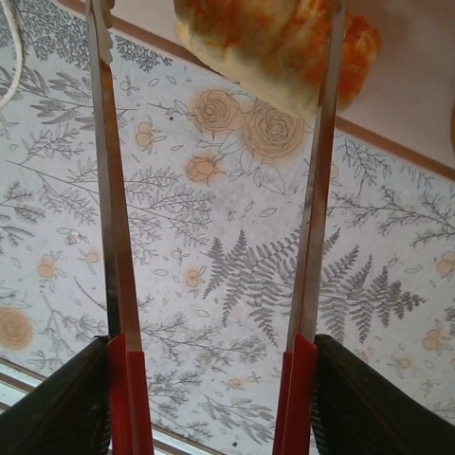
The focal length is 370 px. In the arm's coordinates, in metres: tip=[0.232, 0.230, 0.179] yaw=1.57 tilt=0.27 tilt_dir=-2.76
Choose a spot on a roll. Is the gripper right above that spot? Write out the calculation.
Roll: pixel (270, 48)
Going straight down, the gripper lands at: (234, 223)
Gap right in the image ≈ 0.020 m
Gap up in the image ≈ 0.100 m
Image right, in the arm's axes = (cos(yaw), sin(yaw)) = (cos(1.57), sin(1.57)) = (0.001, 1.000)
Image up, in the arm's axes = (-sin(yaw), cos(yaw)) = (-1.000, 0.001)
Move = gap right * image right + gap up * image up = 0.020 * (0.001, 1.000) + 0.100 * (-1.000, 0.001) = (-0.100, 0.020) m
Target = tip + move = (0.232, 0.230) + (-0.100, 0.020) = (0.132, 0.250) m
Distance to move = sqrt((-0.100)^2 + 0.020^2) = 0.102 m
Lined up (within 0.02 m)? 0.102 >= 0.02, so no
